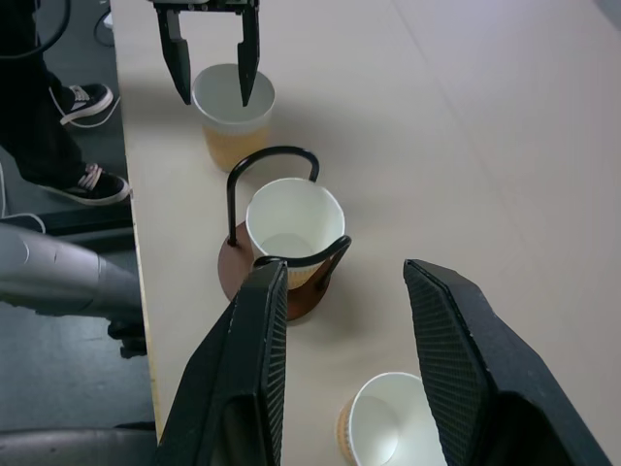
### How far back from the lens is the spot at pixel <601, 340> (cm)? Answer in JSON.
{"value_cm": 38.7}

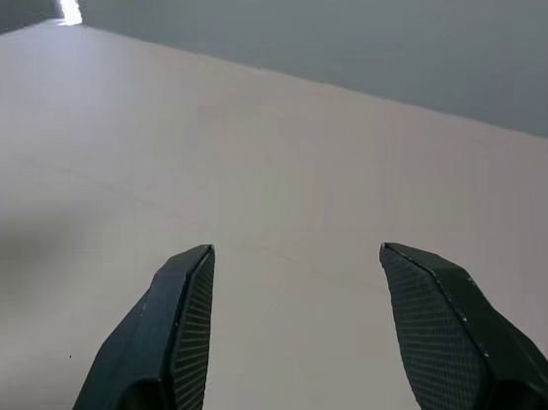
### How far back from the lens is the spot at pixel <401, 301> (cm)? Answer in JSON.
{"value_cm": 9.1}

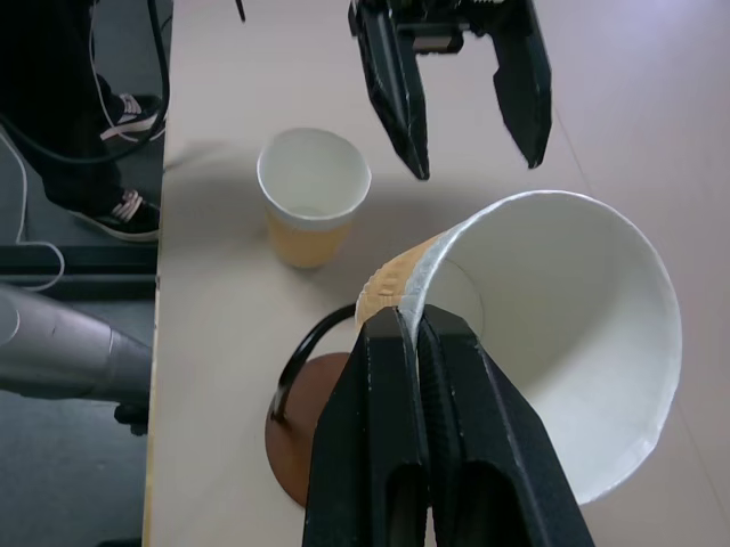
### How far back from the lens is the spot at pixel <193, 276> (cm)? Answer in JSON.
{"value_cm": 34.0}

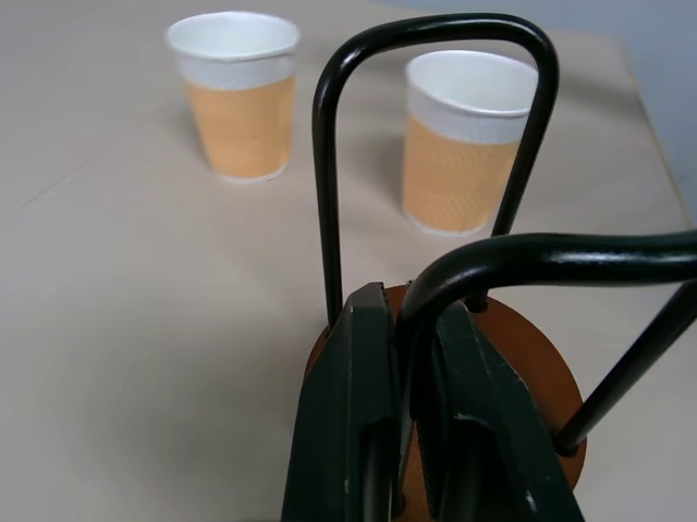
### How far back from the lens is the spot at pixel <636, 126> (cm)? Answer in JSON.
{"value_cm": 37.2}

